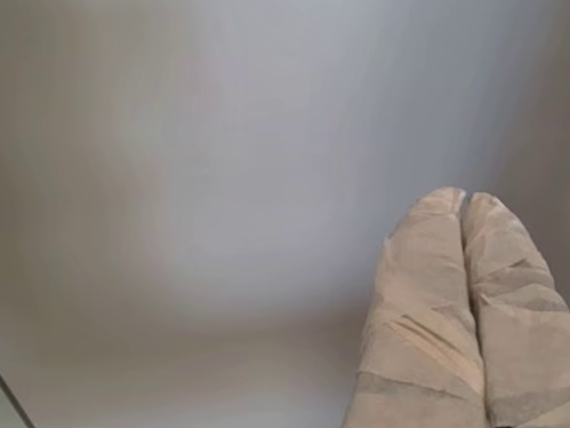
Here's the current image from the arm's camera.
[INFO] true distance the spot at (105, 356) to the white cabinet door seen at (177, 123) (centimeters): 19.1
[INFO] true distance the spot at (266, 369) to the spot at (134, 95) (centimeters): 24.9
[INFO] true distance the spot at (272, 390) to the spot at (21, 157) (centimeters): 26.9
[INFO] true distance the spot at (151, 137) to the spot at (192, 206) (centimeters): 5.2
[INFO] distance camera to the white cabinet door seen at (177, 123) (centimeters): 39.9
[INFO] distance from camera to the spot at (134, 95) (centimeters): 38.5
[INFO] the spot at (151, 137) observed depth (centimeters): 40.3
